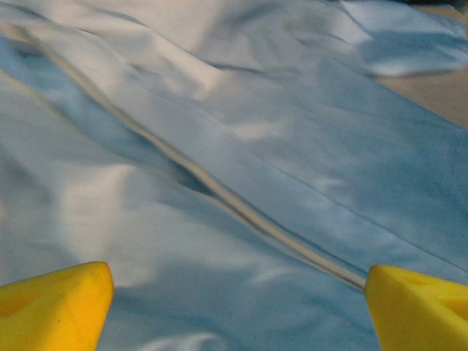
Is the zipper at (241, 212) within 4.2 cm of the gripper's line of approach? no
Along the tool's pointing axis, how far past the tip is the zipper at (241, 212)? 11.9 cm
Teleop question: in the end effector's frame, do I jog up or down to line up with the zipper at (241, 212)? down
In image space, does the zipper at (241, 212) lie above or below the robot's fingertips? above
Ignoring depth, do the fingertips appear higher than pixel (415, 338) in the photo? yes
